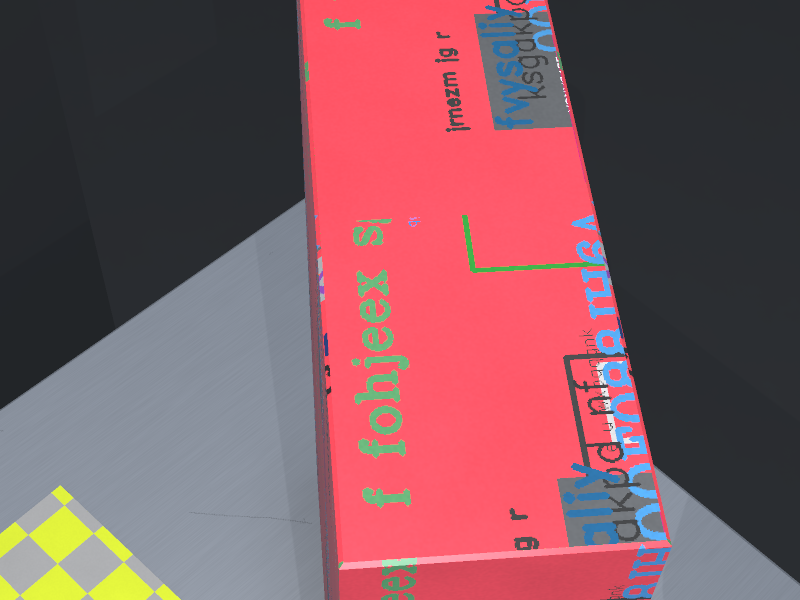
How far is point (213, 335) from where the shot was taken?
616mm

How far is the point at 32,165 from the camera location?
91.1 cm

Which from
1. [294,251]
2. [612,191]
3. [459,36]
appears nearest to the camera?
[459,36]

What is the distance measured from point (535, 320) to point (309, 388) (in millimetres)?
360

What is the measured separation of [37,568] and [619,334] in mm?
365

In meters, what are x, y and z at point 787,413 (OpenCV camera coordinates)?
(0.453, 0.133, 1.608)

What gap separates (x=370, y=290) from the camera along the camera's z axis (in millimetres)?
251

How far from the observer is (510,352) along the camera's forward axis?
0.24 metres

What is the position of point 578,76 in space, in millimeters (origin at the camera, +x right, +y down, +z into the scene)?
(251, -315, 1937)

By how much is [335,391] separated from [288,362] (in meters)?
0.37

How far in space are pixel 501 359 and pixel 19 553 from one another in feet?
1.19

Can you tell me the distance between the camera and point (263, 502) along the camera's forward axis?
0.57 metres

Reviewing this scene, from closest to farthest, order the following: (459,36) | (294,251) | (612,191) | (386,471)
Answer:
(386,471), (459,36), (294,251), (612,191)

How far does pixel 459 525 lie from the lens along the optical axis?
0.730 feet

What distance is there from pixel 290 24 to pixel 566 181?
1769 mm

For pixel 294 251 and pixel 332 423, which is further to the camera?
pixel 294 251

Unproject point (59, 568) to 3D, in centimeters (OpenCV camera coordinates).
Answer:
(-13.5, 10.7, 54.6)

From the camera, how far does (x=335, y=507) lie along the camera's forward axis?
22.5 centimetres

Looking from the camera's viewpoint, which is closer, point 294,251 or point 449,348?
point 449,348

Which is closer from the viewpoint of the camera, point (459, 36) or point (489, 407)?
point (489, 407)

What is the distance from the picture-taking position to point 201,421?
0.59 metres

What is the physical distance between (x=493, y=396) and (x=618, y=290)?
1.50 meters

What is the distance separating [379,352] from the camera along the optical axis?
0.24m
